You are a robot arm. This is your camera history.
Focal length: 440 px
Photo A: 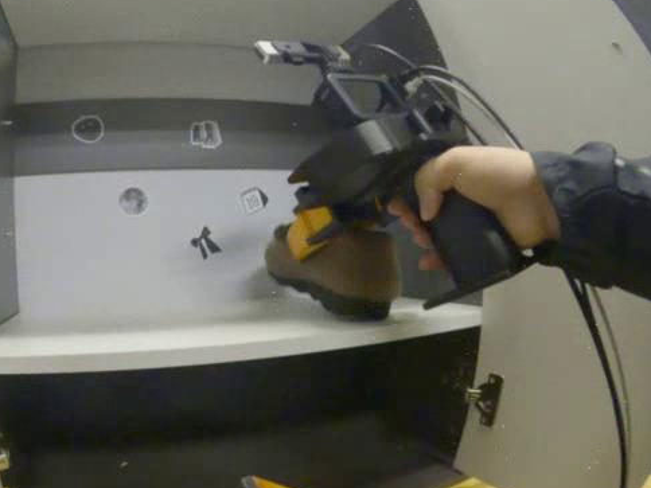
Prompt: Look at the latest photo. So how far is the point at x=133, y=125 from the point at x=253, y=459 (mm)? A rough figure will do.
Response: 456 mm

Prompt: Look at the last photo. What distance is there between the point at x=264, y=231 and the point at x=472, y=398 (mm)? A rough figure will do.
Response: 358 mm

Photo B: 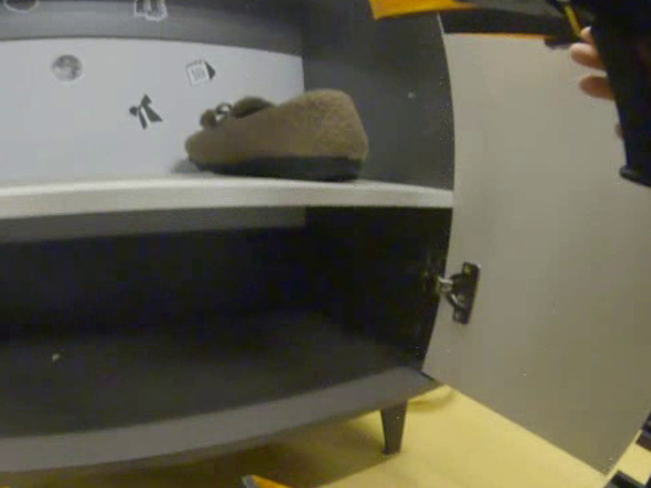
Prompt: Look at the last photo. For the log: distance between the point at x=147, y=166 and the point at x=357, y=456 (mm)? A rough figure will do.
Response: 412 mm

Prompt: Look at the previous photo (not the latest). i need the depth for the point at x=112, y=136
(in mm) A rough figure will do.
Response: 465 mm

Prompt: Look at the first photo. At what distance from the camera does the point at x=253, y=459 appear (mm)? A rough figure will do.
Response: 367 mm

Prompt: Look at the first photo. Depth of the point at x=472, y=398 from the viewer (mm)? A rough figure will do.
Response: 413 mm

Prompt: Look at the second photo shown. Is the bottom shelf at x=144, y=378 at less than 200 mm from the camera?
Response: no

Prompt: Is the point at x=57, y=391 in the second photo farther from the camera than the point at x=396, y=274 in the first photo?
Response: no

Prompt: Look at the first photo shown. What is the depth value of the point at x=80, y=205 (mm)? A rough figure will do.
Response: 442 mm

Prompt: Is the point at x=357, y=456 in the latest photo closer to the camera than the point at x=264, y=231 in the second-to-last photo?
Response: yes

